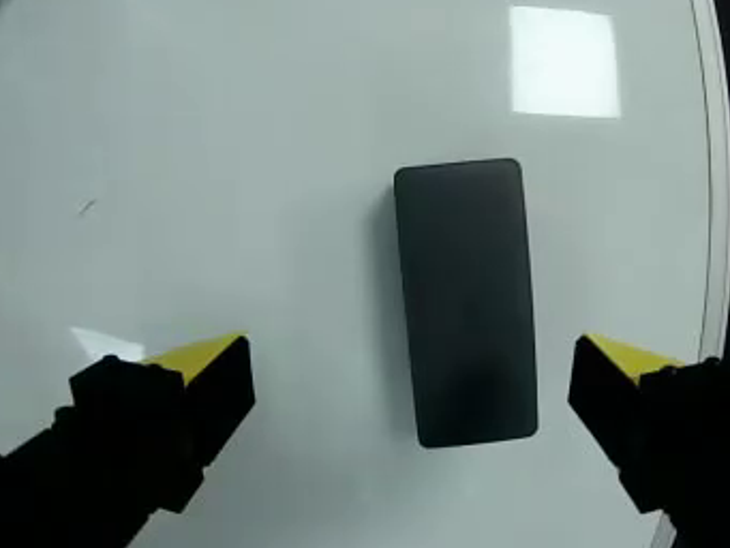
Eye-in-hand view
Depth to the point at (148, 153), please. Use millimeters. Depth: 205 millimeters.
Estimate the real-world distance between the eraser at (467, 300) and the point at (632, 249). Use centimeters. Roughly 9.5 centimeters.
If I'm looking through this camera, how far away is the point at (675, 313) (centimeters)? Depth: 18.7 centimeters.
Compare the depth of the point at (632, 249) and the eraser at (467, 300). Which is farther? That's the point at (632, 249).
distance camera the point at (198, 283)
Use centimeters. Around 20.9 centimeters.
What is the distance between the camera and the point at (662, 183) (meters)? Close to 0.179 meters.
